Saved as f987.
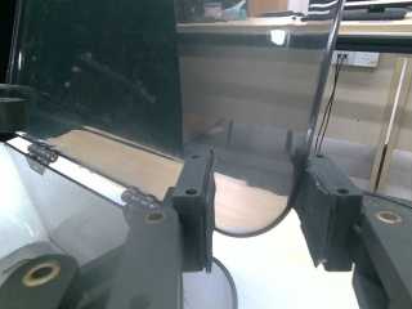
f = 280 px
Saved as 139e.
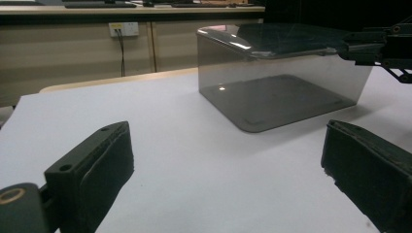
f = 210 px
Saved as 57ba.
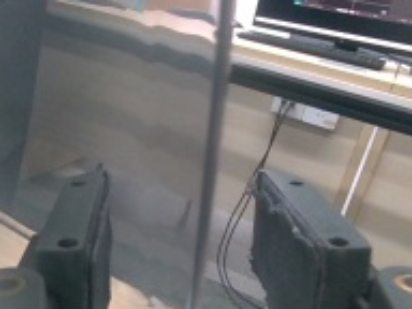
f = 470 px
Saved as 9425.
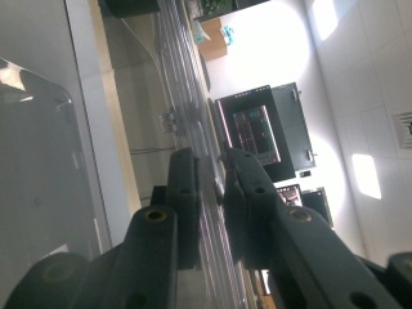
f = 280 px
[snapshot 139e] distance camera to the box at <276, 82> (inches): 9
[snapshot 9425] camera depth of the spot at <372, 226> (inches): 146
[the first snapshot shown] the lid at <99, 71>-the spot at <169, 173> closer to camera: spot at <169, 173>
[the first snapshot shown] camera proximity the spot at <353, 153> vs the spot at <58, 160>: spot at <58, 160>
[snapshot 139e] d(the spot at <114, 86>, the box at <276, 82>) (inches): 11
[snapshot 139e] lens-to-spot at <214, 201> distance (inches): 7
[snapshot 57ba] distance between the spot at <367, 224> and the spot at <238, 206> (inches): 14
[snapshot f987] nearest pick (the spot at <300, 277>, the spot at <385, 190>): spot at <300, 277>
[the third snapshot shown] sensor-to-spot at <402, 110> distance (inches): 34
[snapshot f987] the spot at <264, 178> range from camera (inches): 4
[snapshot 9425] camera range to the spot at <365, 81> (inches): 126
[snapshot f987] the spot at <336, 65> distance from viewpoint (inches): 43
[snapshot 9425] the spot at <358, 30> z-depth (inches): 122
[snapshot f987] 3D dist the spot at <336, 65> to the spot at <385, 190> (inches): 26
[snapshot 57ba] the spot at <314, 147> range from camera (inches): 51
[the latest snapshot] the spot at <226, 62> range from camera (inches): 161
